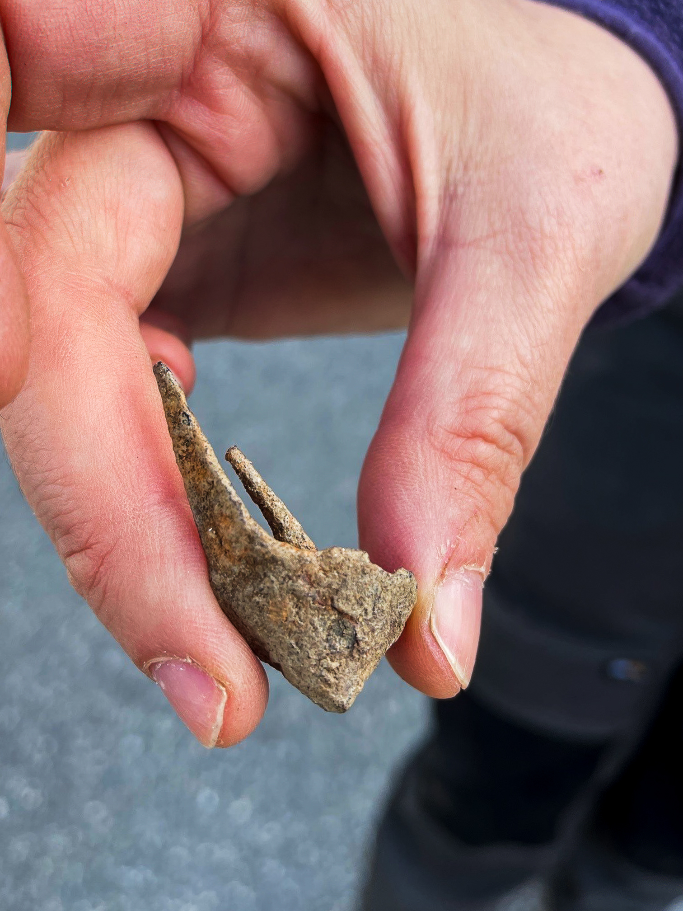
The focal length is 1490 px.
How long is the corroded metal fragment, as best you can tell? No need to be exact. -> I'd put the corroded metal fragment at 5 centimetres.
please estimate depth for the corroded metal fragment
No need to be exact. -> Roughly 19 centimetres from the viewpoint.
